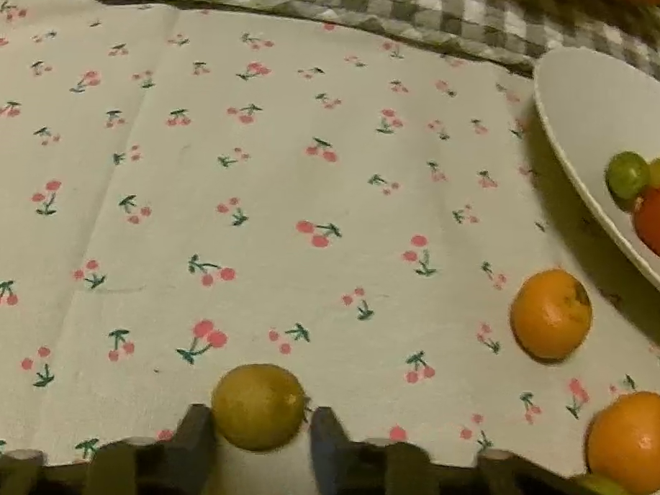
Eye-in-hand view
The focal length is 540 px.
Query: How wide should I open the fingers to get around the olive-yellow fruit at pixel (259, 401), in centimeters?
Result: about 2.7 centimetres
Query: I'd like the distance from the camera to the cherry-print cloth. Measure in centimeters.
Result: about 20.1 centimetres
